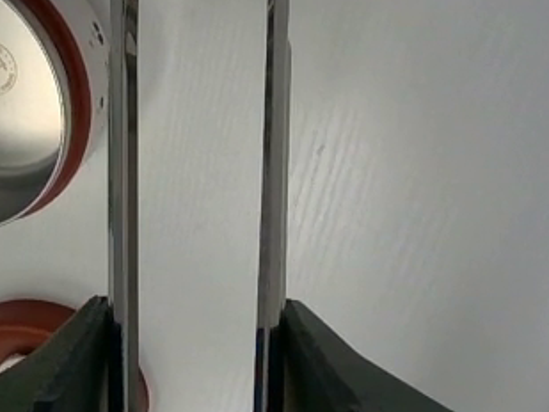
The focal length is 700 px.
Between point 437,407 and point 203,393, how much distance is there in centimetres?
29.9

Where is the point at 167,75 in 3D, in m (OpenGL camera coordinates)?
(-0.046, 0.056, -0.297)

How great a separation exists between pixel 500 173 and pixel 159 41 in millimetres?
153

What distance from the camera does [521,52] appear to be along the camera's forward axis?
0.280 metres

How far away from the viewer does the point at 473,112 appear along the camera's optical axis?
0.959 ft

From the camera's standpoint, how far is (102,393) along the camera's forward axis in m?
0.122

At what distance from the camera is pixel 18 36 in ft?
0.954

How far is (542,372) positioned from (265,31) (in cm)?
20.8

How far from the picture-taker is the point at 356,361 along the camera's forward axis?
104 mm

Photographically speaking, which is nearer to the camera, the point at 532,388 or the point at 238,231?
the point at 238,231

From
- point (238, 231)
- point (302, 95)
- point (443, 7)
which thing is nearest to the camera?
point (443, 7)

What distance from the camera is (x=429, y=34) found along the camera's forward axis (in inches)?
11.03

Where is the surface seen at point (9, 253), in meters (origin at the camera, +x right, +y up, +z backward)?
(-0.136, -0.024, -0.345)

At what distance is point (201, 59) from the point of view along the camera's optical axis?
0.293 m

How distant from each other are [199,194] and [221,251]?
0.031 metres

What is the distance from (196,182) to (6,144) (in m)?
0.091

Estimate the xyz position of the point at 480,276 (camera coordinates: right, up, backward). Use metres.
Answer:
(0.092, -0.032, -0.324)

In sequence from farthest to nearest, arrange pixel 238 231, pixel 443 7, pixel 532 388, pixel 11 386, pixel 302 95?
pixel 532 388 → pixel 238 231 → pixel 302 95 → pixel 443 7 → pixel 11 386

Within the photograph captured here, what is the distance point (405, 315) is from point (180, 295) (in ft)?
0.359

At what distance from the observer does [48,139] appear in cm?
31.1

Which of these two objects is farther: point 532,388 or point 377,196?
point 532,388

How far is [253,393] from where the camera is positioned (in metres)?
0.364

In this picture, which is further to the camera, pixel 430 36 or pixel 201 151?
pixel 201 151
